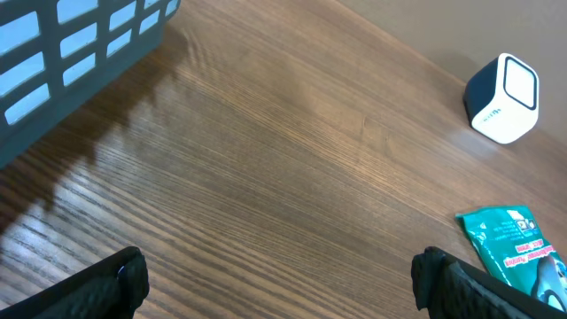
Tell me the distance from the viewpoint to the spot at (203, 45). Tell me briefly.
Maybe 30.6 cm.

Straight-line distance, the spot at (343, 174) to the spot at (383, 259)? Tell me briefly.
My estimate is 8.7 cm.

Can you tell if the spot at (388, 69) is more than 100 cm away from the camera? Answer yes or no.
No

Is the spot at (343, 174) in excess of 60 cm from the lens? Answer yes or no.
No

